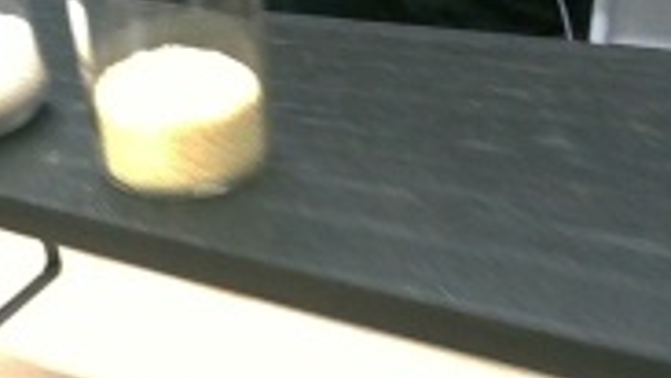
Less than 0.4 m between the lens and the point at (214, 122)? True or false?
True.
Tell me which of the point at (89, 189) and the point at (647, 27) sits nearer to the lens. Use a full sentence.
When the point at (89, 189) and the point at (647, 27) are compared by distance to the camera, the closer is the point at (89, 189).
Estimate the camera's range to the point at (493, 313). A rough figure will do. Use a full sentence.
In camera coordinates, the point at (493, 313) has a depth of 0.20 m.
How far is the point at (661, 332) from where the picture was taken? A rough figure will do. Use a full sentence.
Looking through the camera, the point at (661, 332) is about 0.19 m away.
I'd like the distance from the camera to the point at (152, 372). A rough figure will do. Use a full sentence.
Measured from the camera, the point at (152, 372) is 0.49 m away.
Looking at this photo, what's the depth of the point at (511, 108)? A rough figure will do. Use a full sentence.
The camera sees the point at (511, 108) at a depth of 0.30 m.
